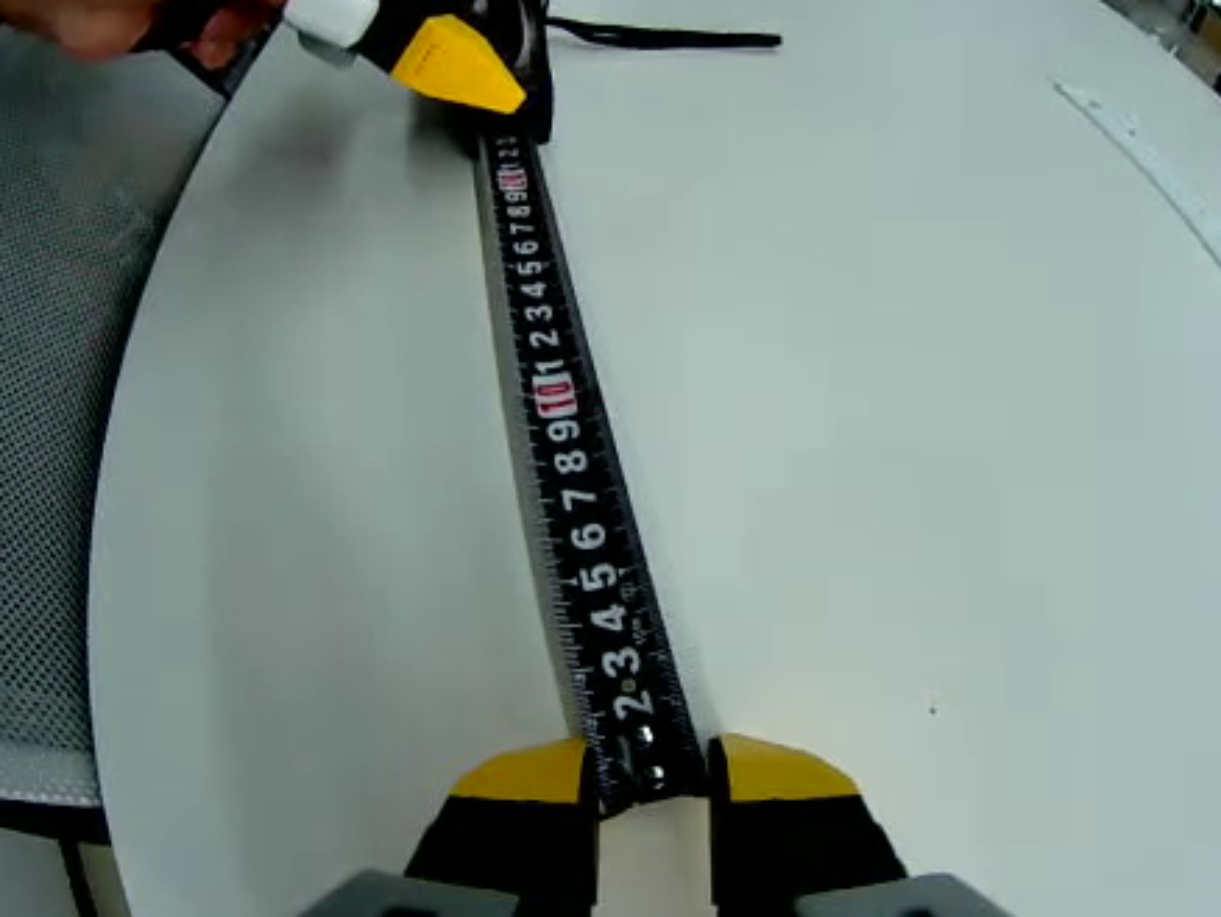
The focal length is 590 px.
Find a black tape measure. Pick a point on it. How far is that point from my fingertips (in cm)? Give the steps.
Where the fingertips would meet: pixel (676, 732), depth: about 12.5 cm
Black tape measure: pixel (609, 636), depth: about 11.9 cm
Forward = object depth - fingertip depth = 11.9 - 12.5 = -0.6 cm
Right of the fingertips: about -1.4 cm
Down from the fingertips: about -2.5 cm
Straight-line distance = sqrt(forward^2 + right^2 + down^2) = sqrt((-0.6)^2 + (-1.4)^2 + (-2.5)^2) = 2.9 cm
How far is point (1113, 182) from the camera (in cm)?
23.8
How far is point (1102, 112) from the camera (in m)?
0.281
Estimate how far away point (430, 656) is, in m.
0.133
